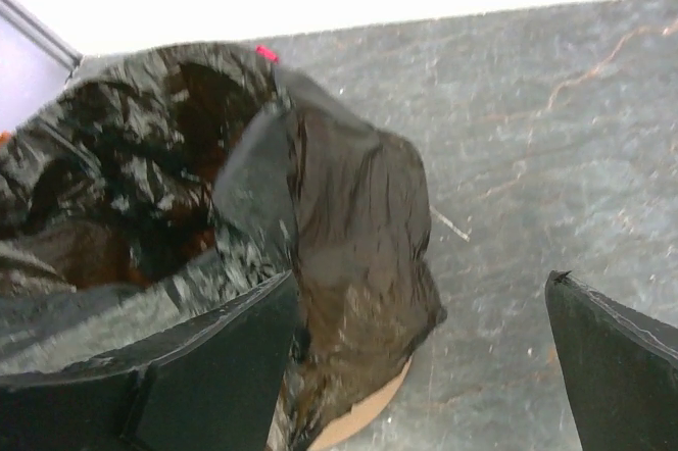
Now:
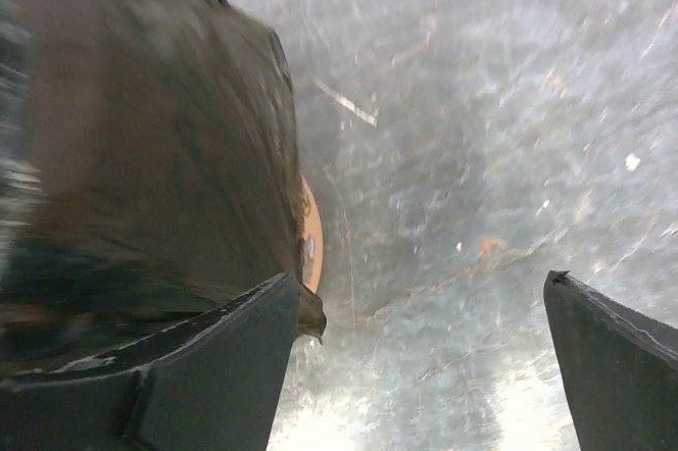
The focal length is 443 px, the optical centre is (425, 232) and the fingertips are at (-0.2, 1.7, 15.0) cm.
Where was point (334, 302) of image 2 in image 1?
[413, 386]
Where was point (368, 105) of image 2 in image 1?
[463, 224]
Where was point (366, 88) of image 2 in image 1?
[463, 211]
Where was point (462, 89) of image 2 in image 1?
[543, 219]
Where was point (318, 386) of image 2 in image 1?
out of view
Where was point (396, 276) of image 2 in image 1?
[471, 370]
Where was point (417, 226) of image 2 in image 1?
[494, 328]
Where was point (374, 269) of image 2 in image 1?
[452, 362]
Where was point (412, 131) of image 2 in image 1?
[498, 248]
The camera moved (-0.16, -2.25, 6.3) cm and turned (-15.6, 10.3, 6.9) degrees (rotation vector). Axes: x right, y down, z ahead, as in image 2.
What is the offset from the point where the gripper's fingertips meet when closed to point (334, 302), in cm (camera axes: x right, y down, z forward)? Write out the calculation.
In image 1: (413, 386)
Lens distortion: small
Without the rotation = (413, 386) rotated by (15.6, -10.3, -6.9) degrees = (346, 266)
Shift in y = 266 - 302 = -36 px
Pixels from centre = 266 - 232 = 34 px
Depth = (focal length * move down - pixels from centre * move ahead) / shift = (443 * (-2.25) - 34 * 6.3) / (-36) = (-996.75 - 214.2) / (-36) = -1210.95 / (-36) = 33.6 cm
Right of the camera = (x - centre x) * depth / focal length = (334 - 425) * 33.6 / 443 = -6.9 cm
Down from the camera = (y - centre y) * depth / focal length = (302 - 232) * 33.6 / 443 = 5.3 cm
From the fingertips = (right, down, depth) - fingertips = (-6.9, 5.3, 33.6) - (-0.2, 1.7, 15.0) = (-6.7, 3.6, 18.6) cm
Would closing now pinch that exact spot? no
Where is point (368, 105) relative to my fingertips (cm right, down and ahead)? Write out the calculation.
In image 1: (463, 224)
Lens distortion: small
Without the rotation = (463, 224) rotated by (15.6, -10.3, -6.9) degrees = (374, 100)
Shift in x = 374 - 368 = 6 px, too small to triangulate
Estimated depth ~ 36.2 cm
Right of the camera = (x - centre x) * depth / focal length = (368 - 425) * 36.2 / 443 = -4.7 cm
Down from the camera = (y - centre y) * depth / focal length = (105 - 232) * 36.2 / 443 = -10.4 cm
From the fingertips = (right, down, depth) - fingertips = (-4.7, -10.4, 36.2) - (-0.2, 1.7, 15.0) = (-4.5, -12.1, 21.2) cm
Would closing now pinch that exact spot? no
